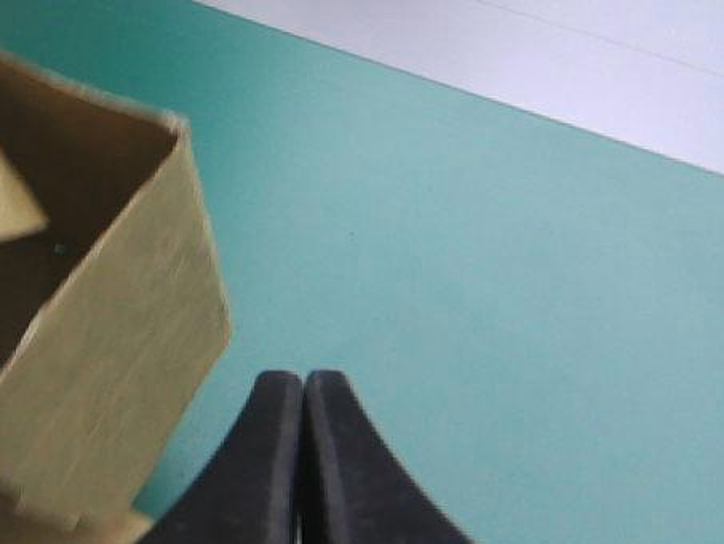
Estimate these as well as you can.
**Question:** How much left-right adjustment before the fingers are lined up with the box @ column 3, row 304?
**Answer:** 17.2 cm left.

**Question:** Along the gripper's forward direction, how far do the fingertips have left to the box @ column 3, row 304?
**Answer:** 31.5 cm.

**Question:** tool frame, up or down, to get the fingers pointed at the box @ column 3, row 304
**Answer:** Down.

